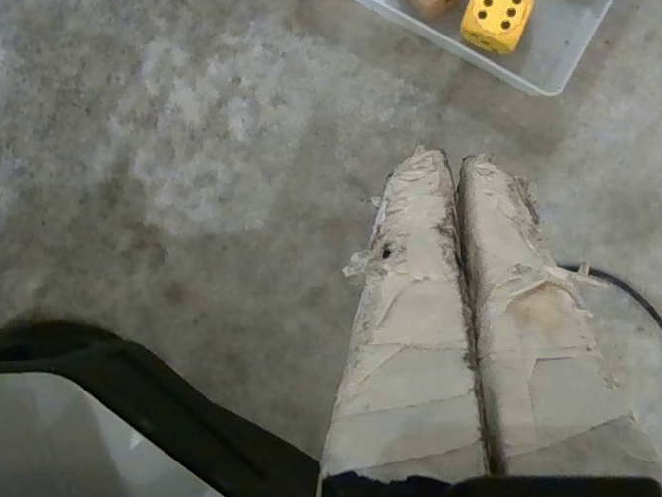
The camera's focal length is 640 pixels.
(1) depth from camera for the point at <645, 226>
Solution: Estimated at 54.3 centimetres.
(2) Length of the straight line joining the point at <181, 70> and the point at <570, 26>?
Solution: They're about 36.2 centimetres apart.
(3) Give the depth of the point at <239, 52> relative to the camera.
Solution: Somewhere near 59.6 centimetres.
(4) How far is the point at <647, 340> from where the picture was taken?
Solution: The depth is 55.1 centimetres.
